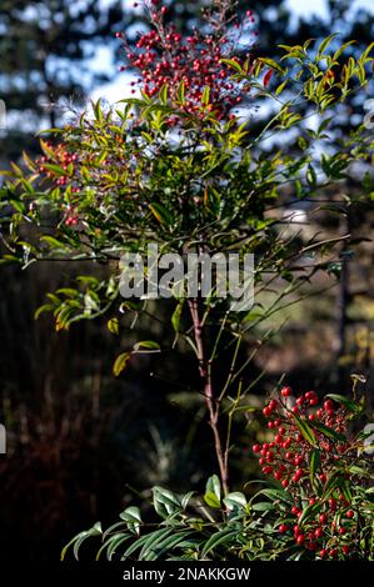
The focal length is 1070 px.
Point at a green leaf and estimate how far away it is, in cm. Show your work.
Location: (165, 545)
Edges: (143, 558), (190, 531)
Apparent size = sqrt((190 - 143)^2 + (558 - 531)^2) = 54 px
Real size: about 6.3 cm
Distance = focal length * real size / apparent size = 1070 * 6.3 / 54 = 124.8 cm
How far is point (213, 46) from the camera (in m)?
1.386
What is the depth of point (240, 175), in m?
1.419
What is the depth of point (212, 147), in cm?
134.8
